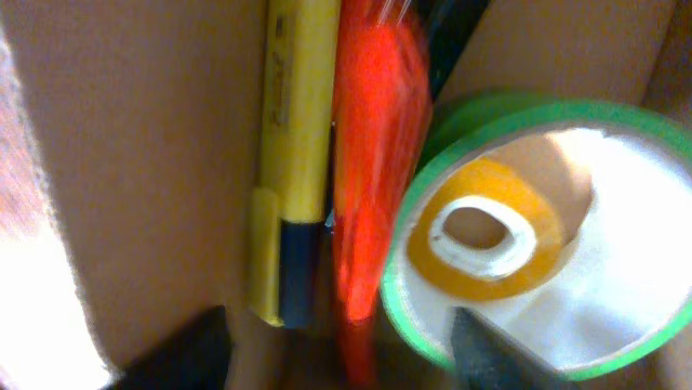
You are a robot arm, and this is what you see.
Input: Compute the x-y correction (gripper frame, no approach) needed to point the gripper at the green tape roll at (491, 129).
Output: Right: 3.8 cm and up: 4.9 cm.
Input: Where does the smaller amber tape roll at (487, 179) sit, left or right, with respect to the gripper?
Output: Right.
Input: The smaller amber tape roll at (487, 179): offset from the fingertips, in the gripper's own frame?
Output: Right: 5.2 cm, up: 2.4 cm and forward: 4.5 cm.
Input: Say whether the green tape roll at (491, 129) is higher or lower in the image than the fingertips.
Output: Higher.
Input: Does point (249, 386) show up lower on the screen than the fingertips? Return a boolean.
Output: True.
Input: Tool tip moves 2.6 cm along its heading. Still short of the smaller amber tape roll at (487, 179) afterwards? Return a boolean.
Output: True
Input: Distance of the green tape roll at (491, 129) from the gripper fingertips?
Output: About 6.4 cm.
